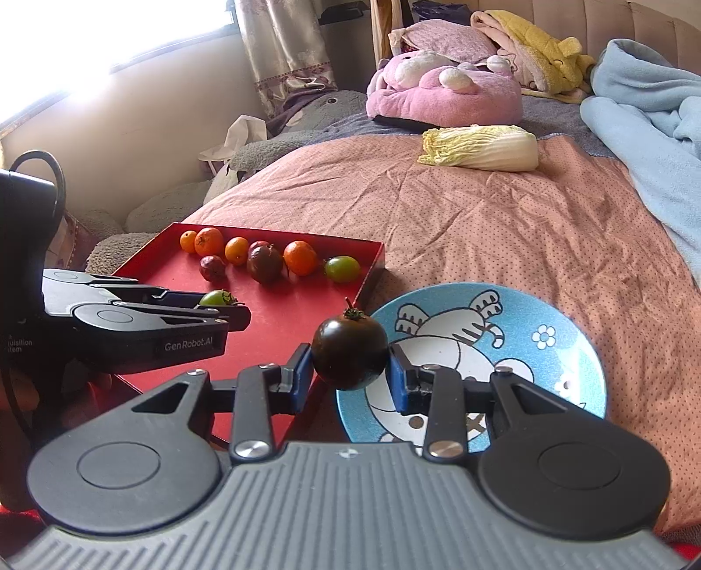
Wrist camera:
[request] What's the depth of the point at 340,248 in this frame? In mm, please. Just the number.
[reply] 361
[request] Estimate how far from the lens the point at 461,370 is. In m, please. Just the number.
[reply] 0.247
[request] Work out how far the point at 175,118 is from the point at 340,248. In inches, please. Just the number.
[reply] 51.4
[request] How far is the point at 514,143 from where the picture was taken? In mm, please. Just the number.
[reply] 436
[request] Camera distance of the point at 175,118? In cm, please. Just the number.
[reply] 118.5
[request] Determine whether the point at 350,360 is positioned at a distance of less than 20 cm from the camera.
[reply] Yes.
